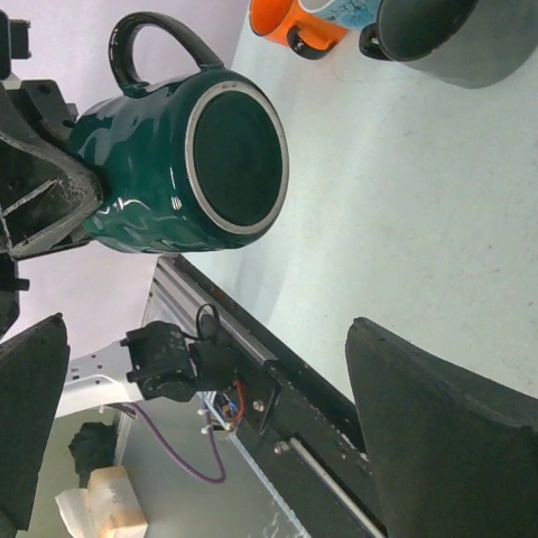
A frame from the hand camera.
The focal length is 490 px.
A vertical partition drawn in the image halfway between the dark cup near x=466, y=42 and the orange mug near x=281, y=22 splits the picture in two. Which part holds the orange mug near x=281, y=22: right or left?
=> left
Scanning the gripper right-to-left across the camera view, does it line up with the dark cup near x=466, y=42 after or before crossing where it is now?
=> before
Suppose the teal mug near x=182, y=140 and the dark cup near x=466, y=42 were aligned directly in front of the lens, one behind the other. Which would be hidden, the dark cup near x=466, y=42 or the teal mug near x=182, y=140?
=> the dark cup
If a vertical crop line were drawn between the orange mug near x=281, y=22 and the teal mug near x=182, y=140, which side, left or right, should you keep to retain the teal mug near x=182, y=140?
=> left
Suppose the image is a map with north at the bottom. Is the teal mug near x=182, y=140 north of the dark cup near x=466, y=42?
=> yes
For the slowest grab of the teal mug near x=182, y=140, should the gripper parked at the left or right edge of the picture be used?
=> right
